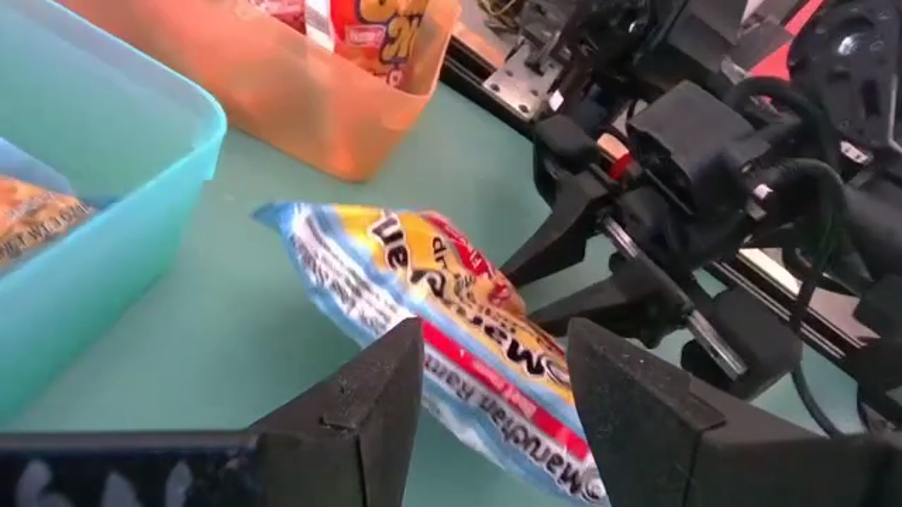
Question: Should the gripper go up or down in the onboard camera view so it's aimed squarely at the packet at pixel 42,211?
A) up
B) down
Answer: A) up

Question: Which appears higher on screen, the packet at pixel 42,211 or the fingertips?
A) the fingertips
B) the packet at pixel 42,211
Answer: B) the packet at pixel 42,211

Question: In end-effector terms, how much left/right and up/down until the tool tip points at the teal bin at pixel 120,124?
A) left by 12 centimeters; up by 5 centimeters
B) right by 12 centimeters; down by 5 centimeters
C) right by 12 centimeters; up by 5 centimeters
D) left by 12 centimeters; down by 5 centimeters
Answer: A) left by 12 centimeters; up by 5 centimeters

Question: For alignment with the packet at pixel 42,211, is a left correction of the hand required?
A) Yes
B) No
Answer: A) Yes

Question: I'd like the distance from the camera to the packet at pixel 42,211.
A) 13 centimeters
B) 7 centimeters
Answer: A) 13 centimeters

